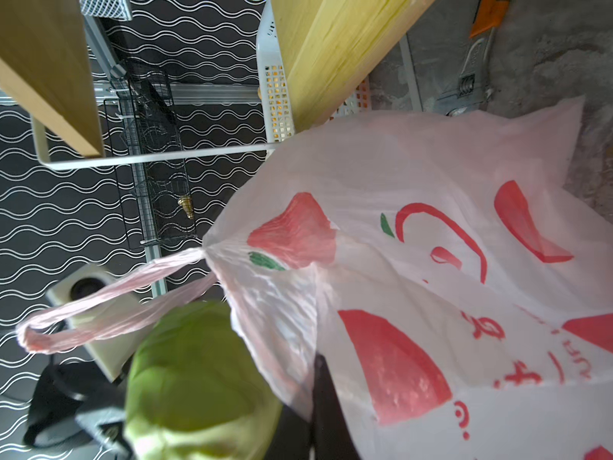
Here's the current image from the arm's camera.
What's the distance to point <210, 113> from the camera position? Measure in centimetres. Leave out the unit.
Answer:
74.5
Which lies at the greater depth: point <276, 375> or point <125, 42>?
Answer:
point <125, 42>
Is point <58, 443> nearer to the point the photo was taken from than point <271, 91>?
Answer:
Yes
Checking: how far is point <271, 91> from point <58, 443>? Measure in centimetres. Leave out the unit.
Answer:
55.0
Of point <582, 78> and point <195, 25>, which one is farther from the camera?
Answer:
point <195, 25>
